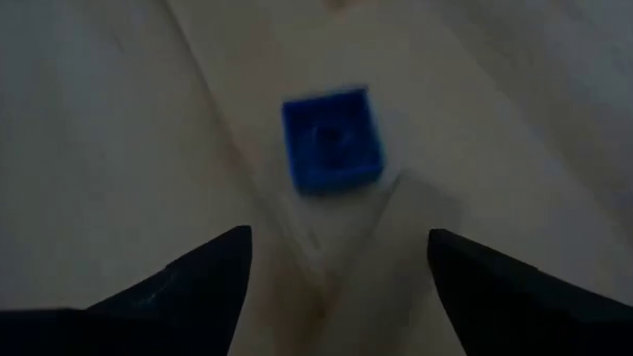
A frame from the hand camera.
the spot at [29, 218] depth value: 14.7cm.
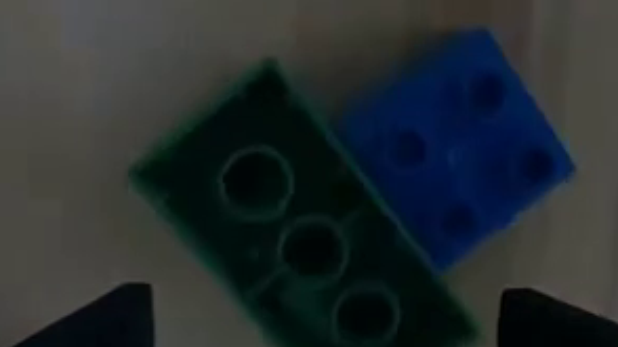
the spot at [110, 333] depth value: 8.4cm.
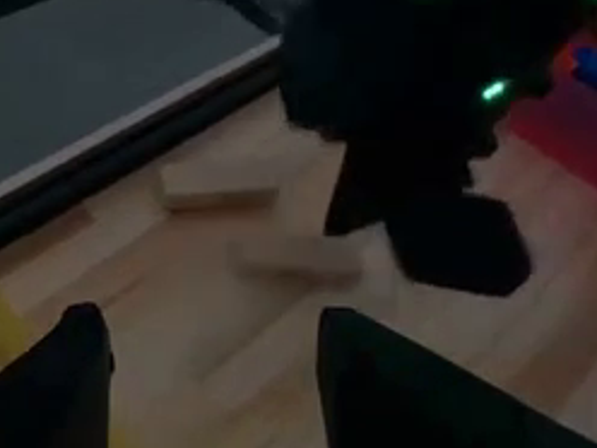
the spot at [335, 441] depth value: 10.1cm.
